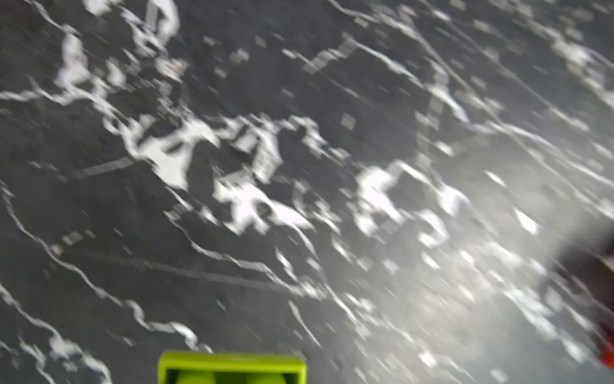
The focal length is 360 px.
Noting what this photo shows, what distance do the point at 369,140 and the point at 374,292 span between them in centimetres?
5.9

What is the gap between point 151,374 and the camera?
141mm

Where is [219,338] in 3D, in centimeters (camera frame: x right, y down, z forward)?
(-3.7, 5.8, 14.6)

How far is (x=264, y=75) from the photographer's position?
143mm

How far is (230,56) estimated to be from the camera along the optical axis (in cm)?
14.0

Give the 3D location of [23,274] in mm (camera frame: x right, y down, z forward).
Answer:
(-117, 32, 128)

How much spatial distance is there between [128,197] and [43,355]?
2.94 inches

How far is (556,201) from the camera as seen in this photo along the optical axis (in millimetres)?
169

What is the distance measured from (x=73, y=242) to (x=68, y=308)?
0.03 metres

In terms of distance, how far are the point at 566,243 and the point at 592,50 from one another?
2.76 inches

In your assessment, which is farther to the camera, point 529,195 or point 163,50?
point 529,195

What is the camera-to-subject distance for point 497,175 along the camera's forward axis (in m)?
0.16

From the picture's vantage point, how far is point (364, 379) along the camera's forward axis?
0.524 ft

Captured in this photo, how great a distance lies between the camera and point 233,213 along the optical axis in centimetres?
14.4

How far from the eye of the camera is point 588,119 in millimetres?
169

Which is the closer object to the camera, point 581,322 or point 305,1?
point 305,1

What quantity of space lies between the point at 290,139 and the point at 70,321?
0.12 m

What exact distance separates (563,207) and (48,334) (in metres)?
0.22

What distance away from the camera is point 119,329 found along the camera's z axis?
0.14 m

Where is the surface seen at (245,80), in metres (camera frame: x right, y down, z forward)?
(-0.025, -0.041, 0.142)
